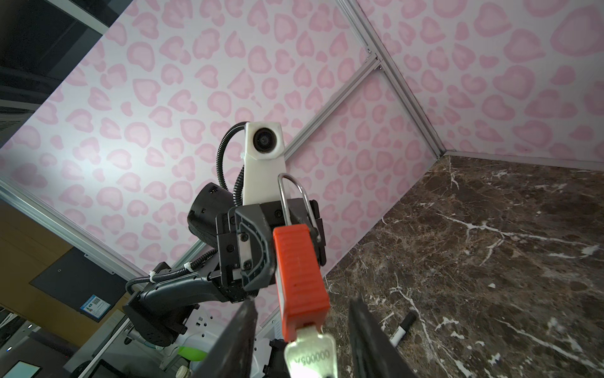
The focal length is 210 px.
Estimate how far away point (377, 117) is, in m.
0.746
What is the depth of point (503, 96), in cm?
48.7
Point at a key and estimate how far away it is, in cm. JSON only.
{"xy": [310, 358], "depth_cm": 9.6}
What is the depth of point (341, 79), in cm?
69.6
